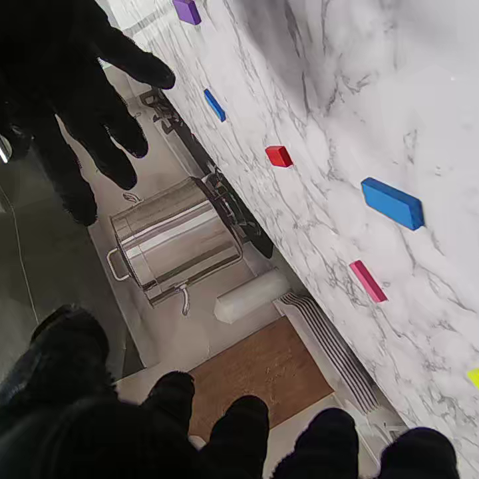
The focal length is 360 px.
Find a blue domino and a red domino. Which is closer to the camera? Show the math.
Blue domino: at (398, 205), depth ≈ 21.0 cm
Red domino: at (359, 270), depth ≈ 34.0 cm
Comparison: 21.0 < 34.0
Closer: blue domino
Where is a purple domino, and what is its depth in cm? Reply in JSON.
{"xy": [187, 18], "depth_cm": 38.0}
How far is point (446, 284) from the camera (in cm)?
22.6
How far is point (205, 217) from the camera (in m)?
0.855
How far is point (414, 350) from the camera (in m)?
0.349
